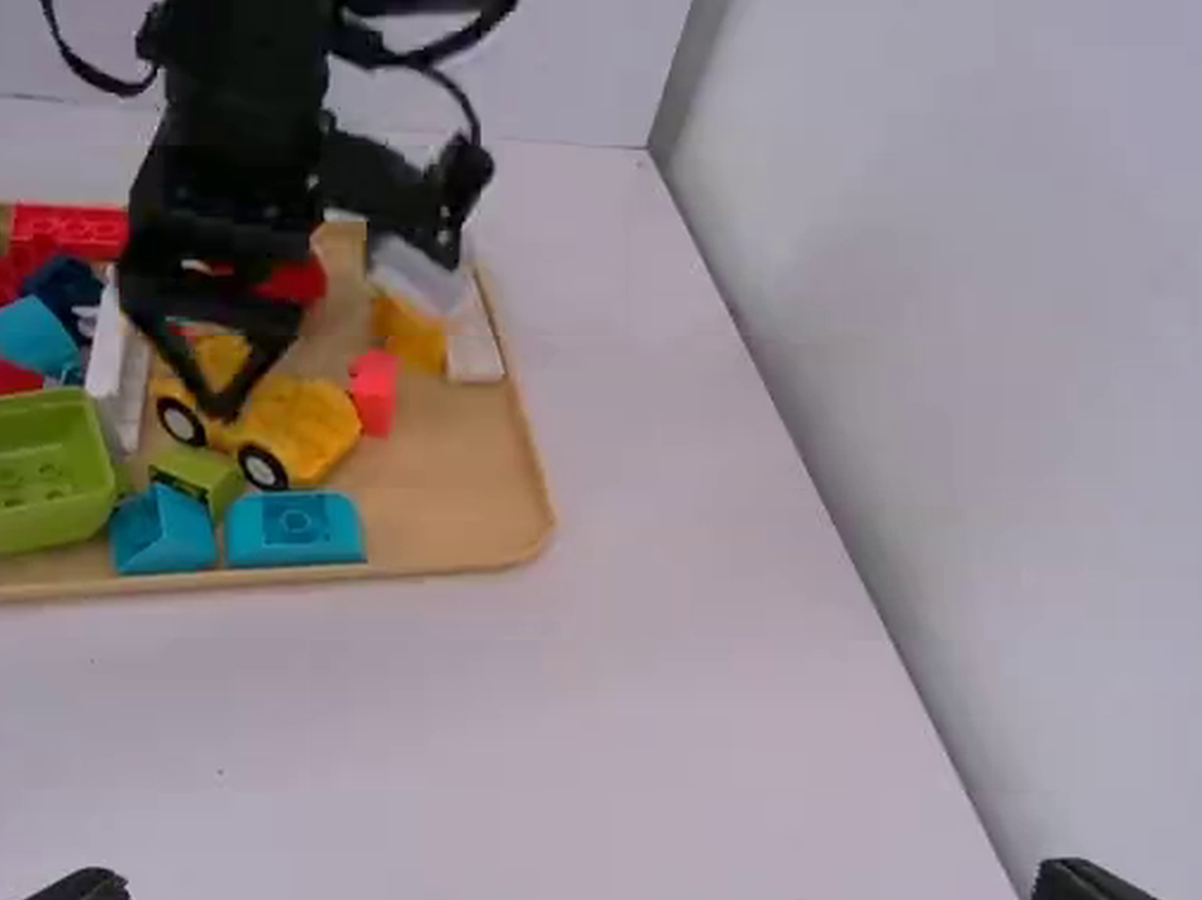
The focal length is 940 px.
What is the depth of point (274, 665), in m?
0.417
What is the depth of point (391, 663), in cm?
43.2
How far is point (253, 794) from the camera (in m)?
0.382
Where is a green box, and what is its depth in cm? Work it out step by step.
Position in the image: (22, 467)
Opposite edges: (11, 395), (37, 548)
Size in the image = √((37 - 11)² + (548 - 395)²) = 155 px
Actual size ≈ 7.0 cm
Distance from the camera = focal length × actual size / size in the image = 940 × 7.0 / 155 = 42.5 cm
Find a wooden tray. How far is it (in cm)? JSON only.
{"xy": [451, 494], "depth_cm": 49.6}
